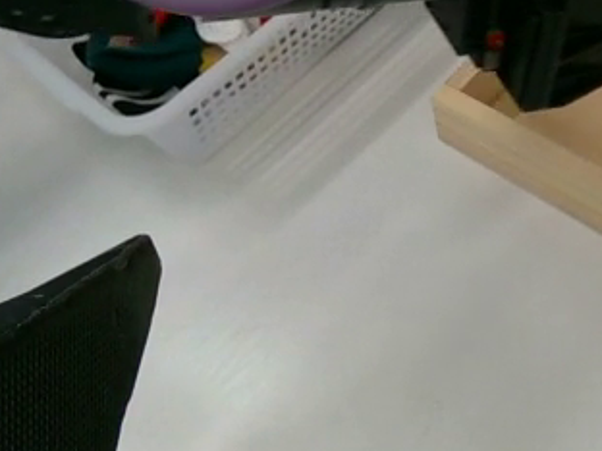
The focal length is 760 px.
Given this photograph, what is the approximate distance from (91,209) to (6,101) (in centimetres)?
16.4

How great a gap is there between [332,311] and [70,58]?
333 millimetres

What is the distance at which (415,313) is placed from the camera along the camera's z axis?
495mm

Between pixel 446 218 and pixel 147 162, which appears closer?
pixel 446 218

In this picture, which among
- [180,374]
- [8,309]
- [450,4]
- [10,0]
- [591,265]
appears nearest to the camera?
[8,309]

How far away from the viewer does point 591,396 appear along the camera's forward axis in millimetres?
438

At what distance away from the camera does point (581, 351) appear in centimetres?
45.3

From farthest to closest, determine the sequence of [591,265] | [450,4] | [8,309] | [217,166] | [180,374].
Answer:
1. [217,166]
2. [180,374]
3. [591,265]
4. [450,4]
5. [8,309]

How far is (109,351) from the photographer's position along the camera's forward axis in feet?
0.43

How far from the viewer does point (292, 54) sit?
576mm

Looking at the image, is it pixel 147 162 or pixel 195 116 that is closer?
pixel 195 116

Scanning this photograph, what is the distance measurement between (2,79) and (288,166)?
0.999 feet

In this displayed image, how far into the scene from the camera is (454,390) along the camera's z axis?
463mm

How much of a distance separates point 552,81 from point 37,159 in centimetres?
48.0

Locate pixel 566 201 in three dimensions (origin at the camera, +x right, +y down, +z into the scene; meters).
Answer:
(0.177, -0.015, 0.488)

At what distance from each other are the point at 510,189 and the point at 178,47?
0.948ft

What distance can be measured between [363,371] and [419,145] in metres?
0.18

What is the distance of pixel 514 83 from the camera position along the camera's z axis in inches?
11.84

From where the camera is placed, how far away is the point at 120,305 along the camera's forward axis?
0.14 metres

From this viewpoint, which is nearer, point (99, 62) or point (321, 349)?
point (321, 349)

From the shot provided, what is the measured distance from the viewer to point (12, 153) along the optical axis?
0.66 m

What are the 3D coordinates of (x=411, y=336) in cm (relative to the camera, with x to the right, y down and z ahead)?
(7.2, 7.0, 48.8)

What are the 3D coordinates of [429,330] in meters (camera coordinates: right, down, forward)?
(0.083, 0.067, 0.486)
